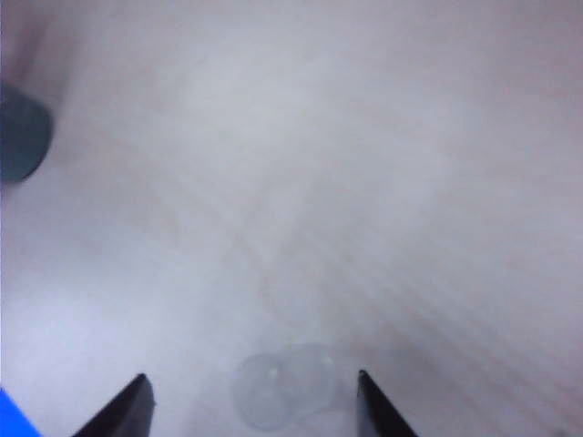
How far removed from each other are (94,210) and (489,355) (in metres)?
0.166

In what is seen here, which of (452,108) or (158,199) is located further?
(158,199)

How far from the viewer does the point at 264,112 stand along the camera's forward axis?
162 mm

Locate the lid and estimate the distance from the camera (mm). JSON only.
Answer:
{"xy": [284, 391], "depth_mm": 138}

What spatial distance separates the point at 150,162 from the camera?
0.587ft

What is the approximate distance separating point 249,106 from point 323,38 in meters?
0.038

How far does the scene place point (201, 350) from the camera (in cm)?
15.3

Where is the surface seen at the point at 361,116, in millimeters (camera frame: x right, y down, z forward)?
(23, -35, 146)

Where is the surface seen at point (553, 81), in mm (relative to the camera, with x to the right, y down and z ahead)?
(77, -41, 125)

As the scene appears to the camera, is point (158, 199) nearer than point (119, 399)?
No

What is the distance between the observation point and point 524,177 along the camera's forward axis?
0.123 metres

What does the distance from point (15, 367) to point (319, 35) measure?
19.6cm

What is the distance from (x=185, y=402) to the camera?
151 mm

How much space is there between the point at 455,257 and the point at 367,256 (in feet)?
0.087

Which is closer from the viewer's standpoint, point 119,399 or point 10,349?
point 119,399

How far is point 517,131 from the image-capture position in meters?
0.126

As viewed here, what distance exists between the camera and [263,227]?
153mm

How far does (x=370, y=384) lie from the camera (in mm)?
90
